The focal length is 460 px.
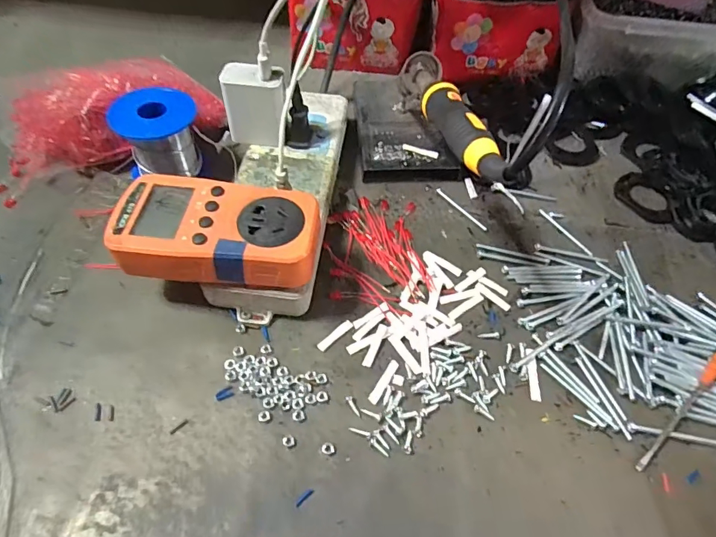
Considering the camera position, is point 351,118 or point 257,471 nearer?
point 257,471

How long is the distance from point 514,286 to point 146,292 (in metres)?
0.272

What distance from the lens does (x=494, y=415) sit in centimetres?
28.9

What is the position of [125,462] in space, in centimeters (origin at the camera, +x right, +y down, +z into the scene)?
(-13.4, 11.1, 25.9)

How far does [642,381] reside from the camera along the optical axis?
1.010 ft

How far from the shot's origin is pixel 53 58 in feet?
1.525

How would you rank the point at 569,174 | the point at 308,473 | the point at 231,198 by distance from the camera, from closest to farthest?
the point at 308,473
the point at 231,198
the point at 569,174

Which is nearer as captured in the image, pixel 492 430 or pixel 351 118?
pixel 492 430

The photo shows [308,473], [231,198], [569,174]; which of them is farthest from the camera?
[569,174]

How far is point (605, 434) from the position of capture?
0.942ft

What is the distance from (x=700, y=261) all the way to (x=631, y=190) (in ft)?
0.273

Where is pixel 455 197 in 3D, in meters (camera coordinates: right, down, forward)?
(0.086, -0.063, 0.404)

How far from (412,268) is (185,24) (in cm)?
46.7

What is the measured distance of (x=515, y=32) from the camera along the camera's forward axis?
46.4 cm

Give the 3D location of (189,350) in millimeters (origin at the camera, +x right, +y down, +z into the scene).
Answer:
(-113, 55, 302)

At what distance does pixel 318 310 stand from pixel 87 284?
0.170 m

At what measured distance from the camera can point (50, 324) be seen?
1.001ft

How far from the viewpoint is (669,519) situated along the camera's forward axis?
262mm

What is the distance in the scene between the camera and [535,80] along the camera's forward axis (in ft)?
1.611

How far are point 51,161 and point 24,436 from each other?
9.32 inches

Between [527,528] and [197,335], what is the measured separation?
9.15 inches

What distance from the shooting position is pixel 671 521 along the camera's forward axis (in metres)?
0.261

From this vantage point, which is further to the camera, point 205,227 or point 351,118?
point 351,118
